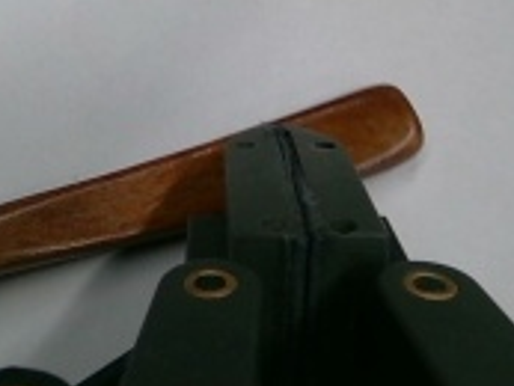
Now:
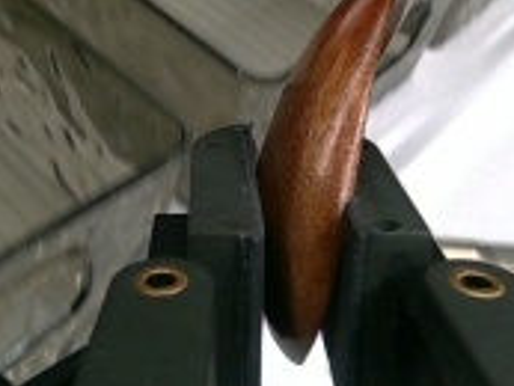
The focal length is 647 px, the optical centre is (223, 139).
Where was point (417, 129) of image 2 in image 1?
out of view
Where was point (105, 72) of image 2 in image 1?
out of view
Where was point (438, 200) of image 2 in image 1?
out of view
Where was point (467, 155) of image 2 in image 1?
out of view
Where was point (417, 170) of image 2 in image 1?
out of view
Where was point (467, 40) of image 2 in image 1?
out of view
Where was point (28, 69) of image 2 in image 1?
out of view
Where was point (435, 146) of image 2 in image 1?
out of view
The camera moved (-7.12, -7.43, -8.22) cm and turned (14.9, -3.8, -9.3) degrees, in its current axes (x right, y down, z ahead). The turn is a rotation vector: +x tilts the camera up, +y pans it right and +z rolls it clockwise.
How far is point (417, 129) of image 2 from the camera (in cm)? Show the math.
Same point in image 1: out of view, so can't triangulate
Estimated depth ≈ 29.9 cm
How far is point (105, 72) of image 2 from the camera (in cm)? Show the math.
Same point in image 1: out of view, so can't triangulate
Estimated depth ≈ 18.1 cm
